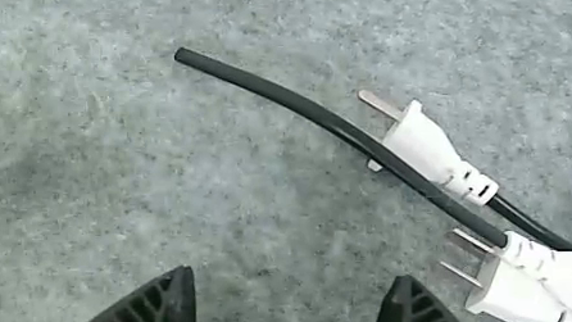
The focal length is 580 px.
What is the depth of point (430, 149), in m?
0.181
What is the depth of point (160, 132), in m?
0.187
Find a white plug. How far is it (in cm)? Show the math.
Location: (416, 139)
Edge pixels: (373, 94), (479, 204)
Size in pixels = √((479 − 373)² + (204 − 94)²) = 153 px
Real size ≈ 5.2 cm
Depth = focal length × real size ÷ size in pixels = 580 × 5.2 ÷ 153 = 19.7 cm
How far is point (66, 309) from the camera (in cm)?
15.9
